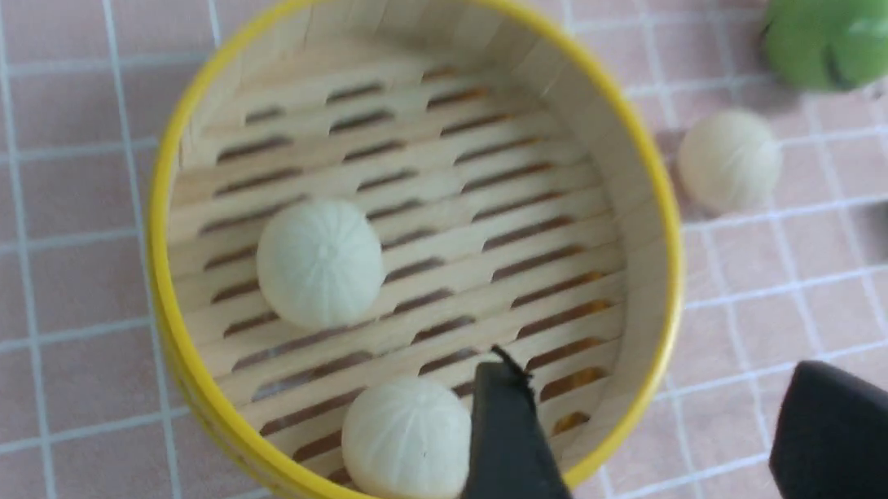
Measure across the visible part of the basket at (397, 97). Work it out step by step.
Physical size ~ 22.2 cm
Opposite edges: (149, 260), (677, 232)
Size in pixels = sqrt((677 - 149)**2 + (260 - 232)**2) = 529 px
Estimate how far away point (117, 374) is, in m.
0.315
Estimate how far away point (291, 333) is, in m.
0.310
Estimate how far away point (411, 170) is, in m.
0.341
